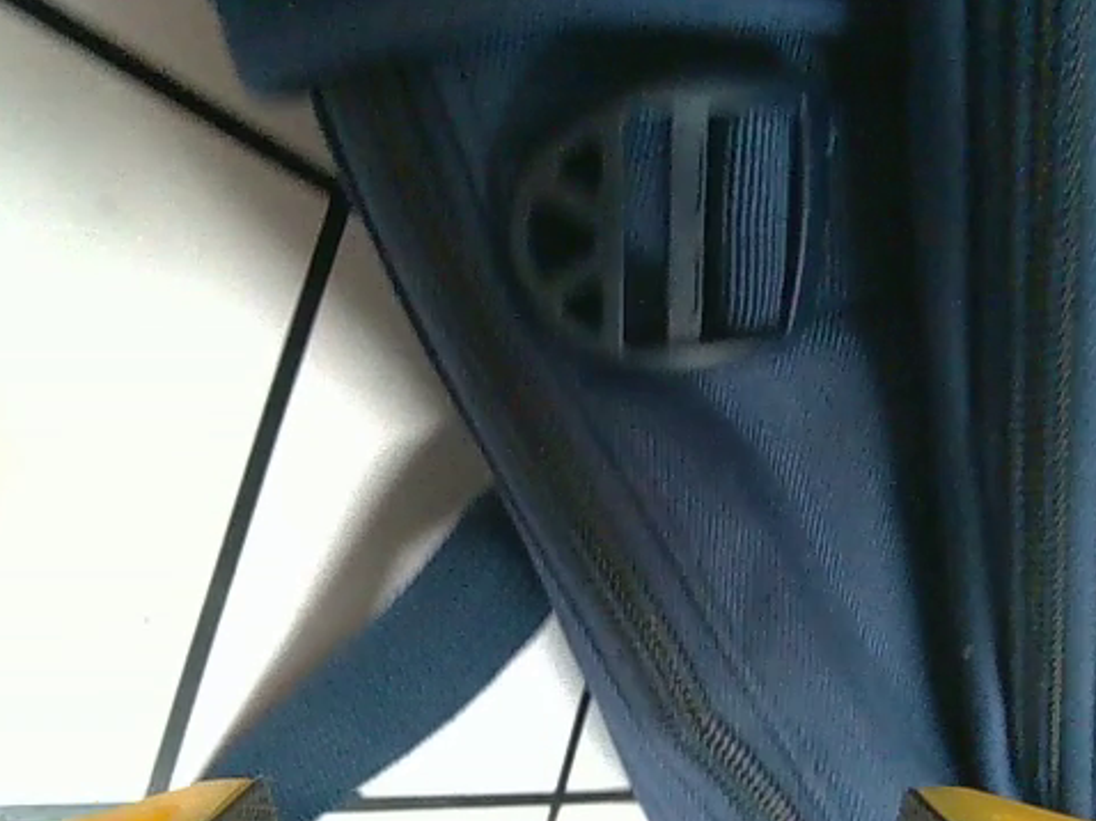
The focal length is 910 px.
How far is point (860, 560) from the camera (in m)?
0.116
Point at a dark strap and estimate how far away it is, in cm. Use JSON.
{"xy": [475, 601], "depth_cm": 17.1}
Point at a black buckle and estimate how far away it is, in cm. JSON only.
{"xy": [572, 184], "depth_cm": 9.8}
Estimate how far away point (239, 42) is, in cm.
10.3
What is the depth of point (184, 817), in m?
0.080
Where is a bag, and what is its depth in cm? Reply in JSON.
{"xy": [746, 299], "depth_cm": 10.3}
